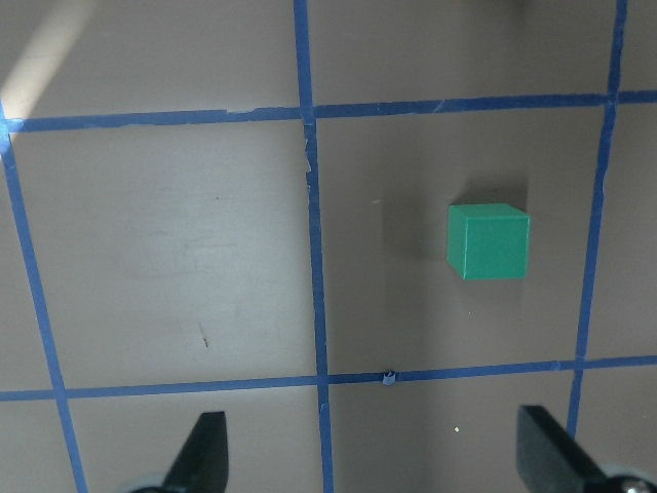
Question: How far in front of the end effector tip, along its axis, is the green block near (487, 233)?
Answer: I'd say 20.9 cm.

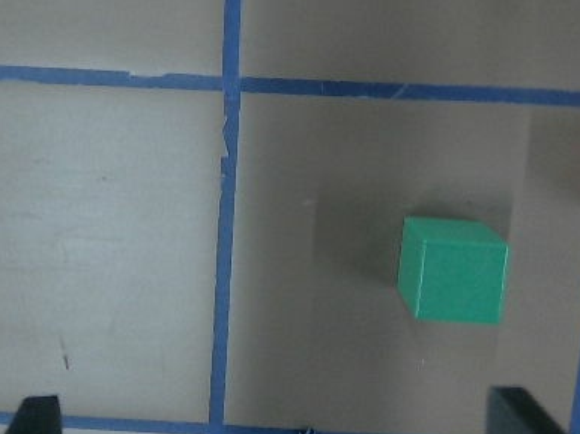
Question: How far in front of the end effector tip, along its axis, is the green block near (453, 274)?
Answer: I'd say 23.9 cm.

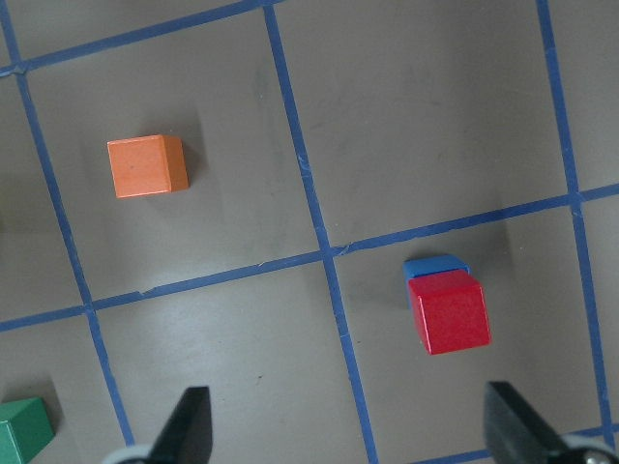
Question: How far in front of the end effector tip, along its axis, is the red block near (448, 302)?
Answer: I'd say 17.7 cm.

